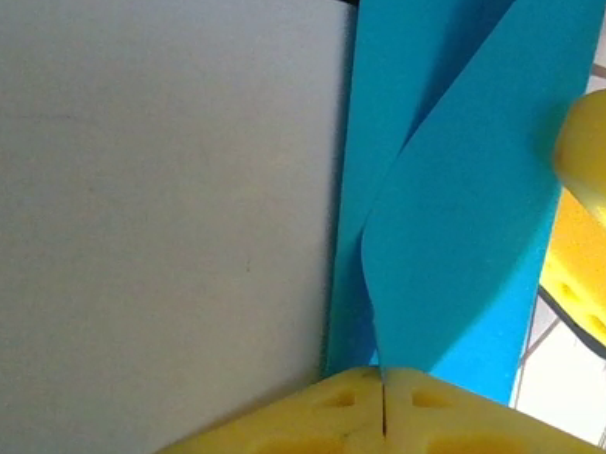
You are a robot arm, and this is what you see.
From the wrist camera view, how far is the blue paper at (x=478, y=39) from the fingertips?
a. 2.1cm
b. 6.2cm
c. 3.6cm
b.
